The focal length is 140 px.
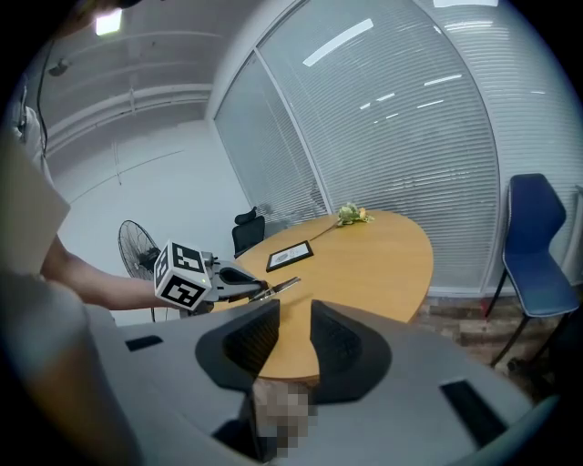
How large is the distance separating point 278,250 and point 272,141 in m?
0.964

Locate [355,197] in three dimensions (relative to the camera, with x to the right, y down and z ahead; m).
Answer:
(0.403, -0.239, 0.846)

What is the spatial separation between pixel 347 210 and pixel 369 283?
0.448 meters

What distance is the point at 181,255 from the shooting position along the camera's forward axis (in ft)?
0.562

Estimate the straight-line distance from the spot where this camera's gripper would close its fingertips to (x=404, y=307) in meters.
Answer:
0.243

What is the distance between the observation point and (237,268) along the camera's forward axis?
287mm

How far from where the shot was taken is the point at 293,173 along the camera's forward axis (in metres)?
1.100

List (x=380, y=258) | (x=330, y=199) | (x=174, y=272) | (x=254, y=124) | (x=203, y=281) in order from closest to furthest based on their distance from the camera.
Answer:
1. (x=174, y=272)
2. (x=203, y=281)
3. (x=380, y=258)
4. (x=330, y=199)
5. (x=254, y=124)

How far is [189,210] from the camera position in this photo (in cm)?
143.3

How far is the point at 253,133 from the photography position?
1.142 m

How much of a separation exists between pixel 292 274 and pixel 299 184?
864mm

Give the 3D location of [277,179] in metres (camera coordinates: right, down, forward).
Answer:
(-0.163, -0.511, 1.252)

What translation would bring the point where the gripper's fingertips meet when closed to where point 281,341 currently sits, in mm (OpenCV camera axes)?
(-19, 167, 129)

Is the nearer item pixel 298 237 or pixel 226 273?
pixel 226 273

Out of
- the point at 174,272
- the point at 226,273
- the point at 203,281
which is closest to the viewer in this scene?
the point at 174,272

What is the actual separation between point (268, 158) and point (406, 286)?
1.351 meters

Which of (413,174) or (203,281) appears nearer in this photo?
(203,281)

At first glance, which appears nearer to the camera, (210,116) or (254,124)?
(254,124)

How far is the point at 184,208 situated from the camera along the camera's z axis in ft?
4.610

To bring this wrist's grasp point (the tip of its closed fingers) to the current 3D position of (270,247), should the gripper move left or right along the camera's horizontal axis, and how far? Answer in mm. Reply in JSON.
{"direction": "left", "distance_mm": 143}

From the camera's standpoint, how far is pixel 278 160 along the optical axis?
3.707 feet

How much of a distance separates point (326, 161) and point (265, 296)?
0.896 meters

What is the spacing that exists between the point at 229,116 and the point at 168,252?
1.836 m

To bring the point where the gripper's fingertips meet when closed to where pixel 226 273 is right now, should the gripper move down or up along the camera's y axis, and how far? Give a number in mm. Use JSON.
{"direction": "down", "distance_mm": 33}

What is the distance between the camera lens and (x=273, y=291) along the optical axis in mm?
290

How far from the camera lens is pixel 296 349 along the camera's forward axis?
0.690 feet

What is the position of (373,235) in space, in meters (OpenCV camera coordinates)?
(0.302, 0.008, 0.481)
